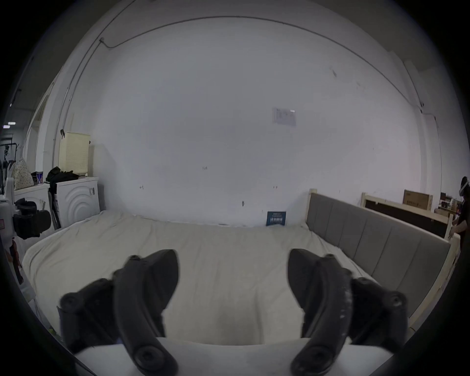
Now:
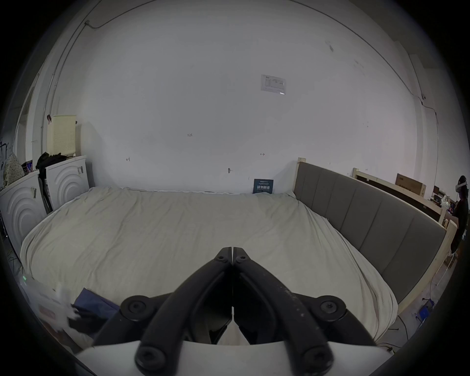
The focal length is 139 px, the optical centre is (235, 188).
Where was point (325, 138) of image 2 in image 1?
[334, 167]
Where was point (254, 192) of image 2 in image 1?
[267, 224]
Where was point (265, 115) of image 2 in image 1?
[277, 148]
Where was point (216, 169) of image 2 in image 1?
[230, 202]
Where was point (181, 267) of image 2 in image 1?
[204, 303]
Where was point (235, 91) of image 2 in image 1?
[248, 125]
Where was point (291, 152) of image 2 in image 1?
[303, 183]
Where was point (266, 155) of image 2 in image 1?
[278, 188]
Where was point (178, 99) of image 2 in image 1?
[193, 131]
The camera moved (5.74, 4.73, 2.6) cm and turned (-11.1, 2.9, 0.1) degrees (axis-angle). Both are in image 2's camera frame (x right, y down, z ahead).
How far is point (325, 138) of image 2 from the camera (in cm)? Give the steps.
Same point in image 1: (334, 167)
Lens distortion: too large to triangulate
Depth ≈ 111.0 cm
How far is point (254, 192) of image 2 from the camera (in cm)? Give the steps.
Same point in image 1: (267, 224)
Lens distortion: small
With the camera's turn undone = (267, 224) rotated by (11.1, -2.9, -0.1) degrees = (259, 196)
Shift in x = 259 - 254 = 5 px, too small to triangulate
Depth ≈ 122.4 cm
